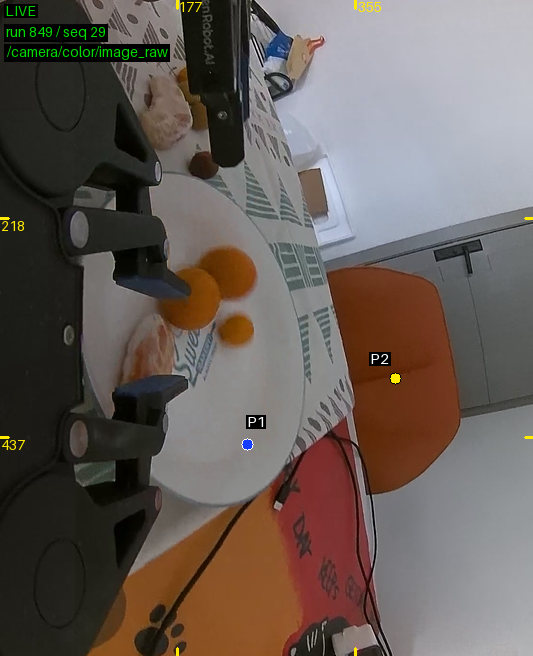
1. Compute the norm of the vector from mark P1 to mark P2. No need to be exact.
58 cm.
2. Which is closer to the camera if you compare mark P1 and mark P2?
Mark P1.
